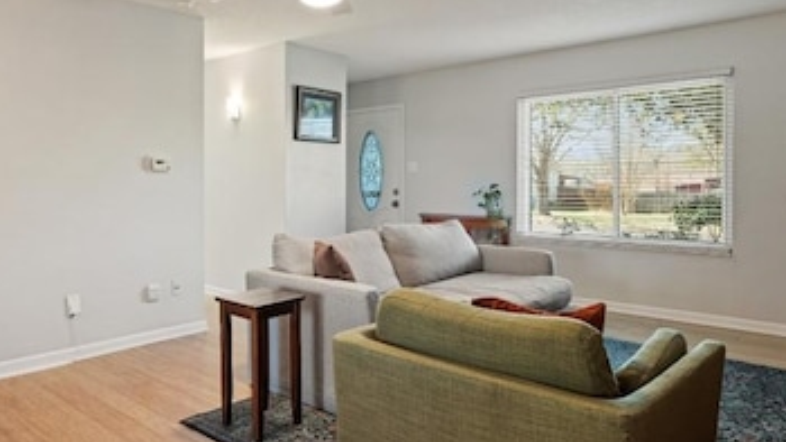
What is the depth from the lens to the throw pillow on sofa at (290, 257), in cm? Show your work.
Edges: (271, 253), (313, 253)
Physical size parallel to the image plane ~ 23.8 cm
Size in pixels = 313 - 271 = 42 px
Focal length ~ 620 px
Depth = focal length * physical size / size in pixels = 620 * 23.8 / 42 = 351.3 cm
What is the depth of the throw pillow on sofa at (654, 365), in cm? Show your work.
Edges: (616, 384), (684, 334)
Physical size parallel to the image plane ~ 25.4 cm
Size in pixels = sqrt((684 - 616)**2 + (384 - 334)**2) = 84 px
Depth = focal length * physical size / size in pixels = 620 * 25.4 / 84 = 187.5 cm
